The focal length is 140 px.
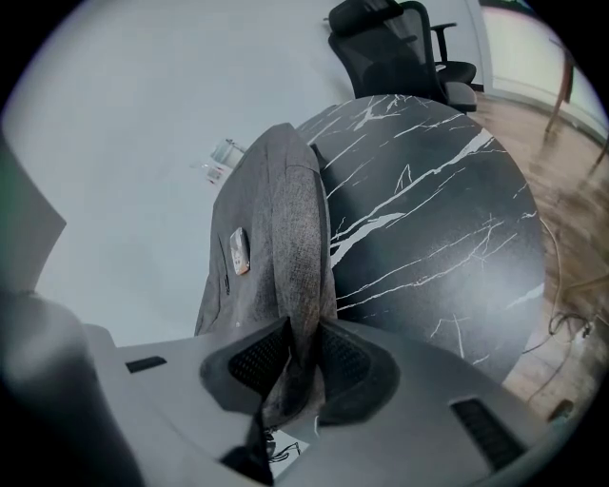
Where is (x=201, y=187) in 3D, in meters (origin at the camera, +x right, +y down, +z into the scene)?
(-0.443, -0.250, 0.517)

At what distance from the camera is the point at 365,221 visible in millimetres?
174

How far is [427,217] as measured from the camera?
0.413 ft

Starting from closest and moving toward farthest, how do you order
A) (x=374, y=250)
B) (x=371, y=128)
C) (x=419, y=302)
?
1. (x=419, y=302)
2. (x=374, y=250)
3. (x=371, y=128)

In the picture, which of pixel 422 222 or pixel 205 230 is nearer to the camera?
pixel 422 222

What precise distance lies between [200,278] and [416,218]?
74.9 centimetres

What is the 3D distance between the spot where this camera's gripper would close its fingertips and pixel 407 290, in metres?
0.113

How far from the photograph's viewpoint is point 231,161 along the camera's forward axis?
40.0 centimetres

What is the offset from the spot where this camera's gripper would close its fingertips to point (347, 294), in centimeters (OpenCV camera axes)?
(6.0, 0.5, 5.5)

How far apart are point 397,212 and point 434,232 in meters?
0.048

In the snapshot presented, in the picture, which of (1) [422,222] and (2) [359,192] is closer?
(1) [422,222]

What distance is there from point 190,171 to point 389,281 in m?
0.750

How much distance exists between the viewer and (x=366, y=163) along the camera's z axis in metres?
0.197

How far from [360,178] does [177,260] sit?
721 mm

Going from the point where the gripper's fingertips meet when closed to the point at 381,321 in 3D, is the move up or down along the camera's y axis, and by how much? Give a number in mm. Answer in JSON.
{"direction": "down", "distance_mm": 26}

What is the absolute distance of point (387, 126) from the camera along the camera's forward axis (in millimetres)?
187

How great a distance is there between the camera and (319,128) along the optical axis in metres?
0.327

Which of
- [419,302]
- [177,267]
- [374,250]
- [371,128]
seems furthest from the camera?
[177,267]

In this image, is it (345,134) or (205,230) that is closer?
(345,134)

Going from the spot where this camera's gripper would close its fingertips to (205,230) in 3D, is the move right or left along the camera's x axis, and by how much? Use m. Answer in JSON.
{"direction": "left", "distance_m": 0.437}

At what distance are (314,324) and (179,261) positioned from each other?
0.683 meters

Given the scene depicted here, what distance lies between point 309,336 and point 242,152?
51.3cm

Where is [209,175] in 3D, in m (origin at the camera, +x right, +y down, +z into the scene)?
(-0.309, -0.231, 0.394)

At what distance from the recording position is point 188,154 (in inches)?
17.53

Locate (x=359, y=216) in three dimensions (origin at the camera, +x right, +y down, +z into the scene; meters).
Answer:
(0.074, -0.039, 0.182)

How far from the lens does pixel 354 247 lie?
17.4cm

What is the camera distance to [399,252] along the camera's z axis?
0.138 metres
